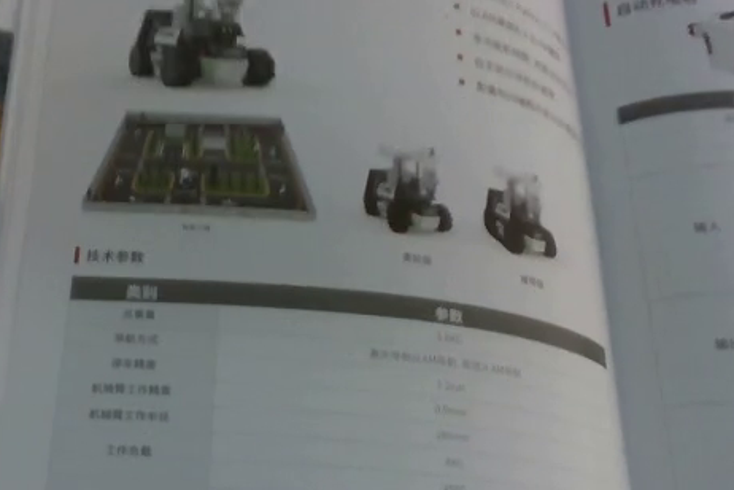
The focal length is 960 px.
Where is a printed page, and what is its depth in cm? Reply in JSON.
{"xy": [307, 428], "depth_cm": 29.9}
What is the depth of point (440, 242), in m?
0.34
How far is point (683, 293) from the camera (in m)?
0.36
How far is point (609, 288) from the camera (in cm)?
36.3
